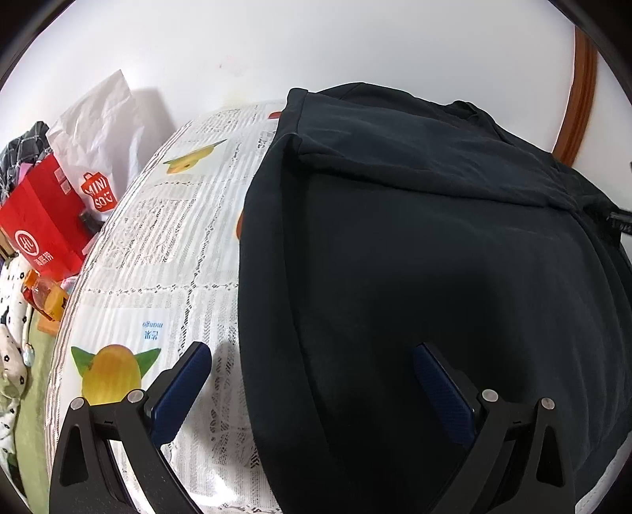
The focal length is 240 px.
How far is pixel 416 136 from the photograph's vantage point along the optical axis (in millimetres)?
233

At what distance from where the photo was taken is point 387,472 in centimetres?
7.8

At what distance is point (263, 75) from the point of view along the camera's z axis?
0.329 m

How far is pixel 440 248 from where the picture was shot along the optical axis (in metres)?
0.136

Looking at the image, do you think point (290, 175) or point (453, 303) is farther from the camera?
point (290, 175)

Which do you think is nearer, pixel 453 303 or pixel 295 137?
pixel 453 303

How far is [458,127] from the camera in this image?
28.8 centimetres

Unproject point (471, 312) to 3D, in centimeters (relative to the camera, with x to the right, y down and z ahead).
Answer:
(8.9, 2.2, 11.3)

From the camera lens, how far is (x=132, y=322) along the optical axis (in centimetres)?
12.6

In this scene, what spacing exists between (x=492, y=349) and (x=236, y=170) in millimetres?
258

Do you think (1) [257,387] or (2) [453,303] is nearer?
(1) [257,387]

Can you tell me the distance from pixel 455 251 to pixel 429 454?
0.388 feet

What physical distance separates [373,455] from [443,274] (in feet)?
0.338

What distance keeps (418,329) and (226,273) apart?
0.118 meters

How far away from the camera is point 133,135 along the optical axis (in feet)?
1.006

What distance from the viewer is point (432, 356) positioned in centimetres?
9.1

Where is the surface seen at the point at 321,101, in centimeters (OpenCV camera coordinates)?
(1.2, -23.6, 27.4)
